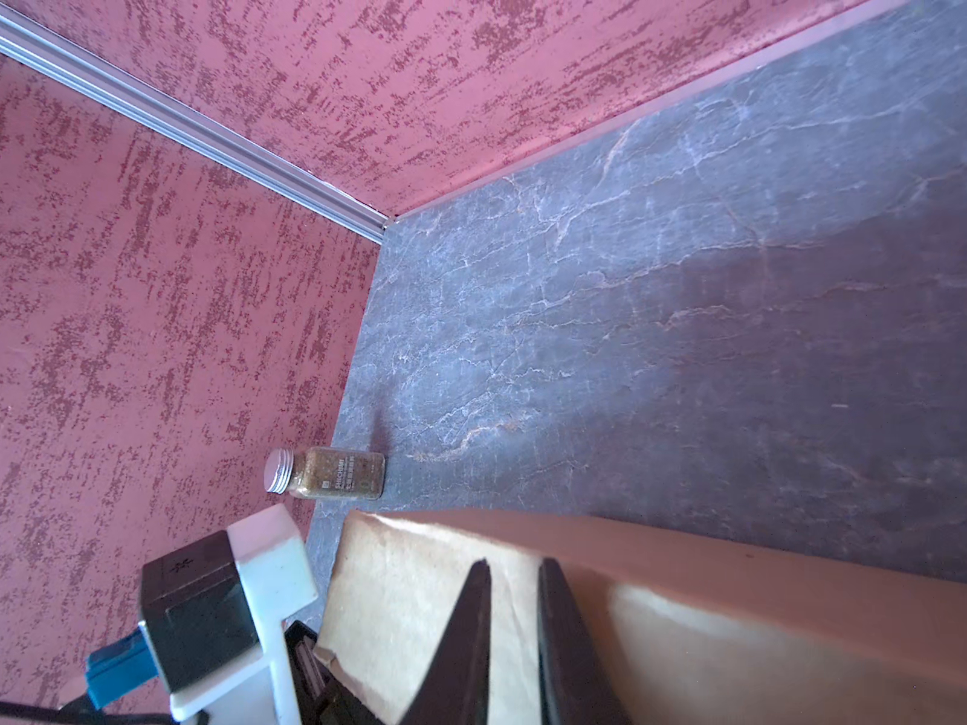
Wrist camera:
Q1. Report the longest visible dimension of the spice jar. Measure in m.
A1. 0.122

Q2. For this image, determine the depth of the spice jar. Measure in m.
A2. 0.432

